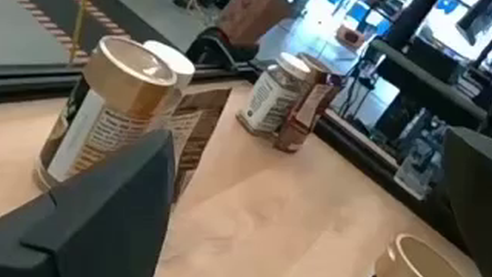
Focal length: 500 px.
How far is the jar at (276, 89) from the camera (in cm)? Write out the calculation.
Actual size ≈ 10.9 cm
Edge pixels: (250, 129), (299, 58)
Size in pixels = √((299 − 250)² + (129 − 58)²) = 86 px
Depth = focal length × actual size ÷ size in pixels = 500 × 10.9 ÷ 86 = 63.4 cm
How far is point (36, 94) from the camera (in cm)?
43.4
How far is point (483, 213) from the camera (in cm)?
8.9
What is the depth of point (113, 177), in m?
0.079
